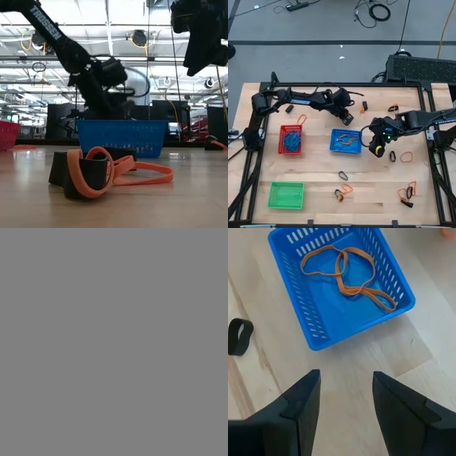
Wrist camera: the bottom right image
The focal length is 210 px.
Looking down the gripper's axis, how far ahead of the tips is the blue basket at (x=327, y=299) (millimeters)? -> 179 millimeters
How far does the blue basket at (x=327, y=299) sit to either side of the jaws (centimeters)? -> left 1.3 centimeters
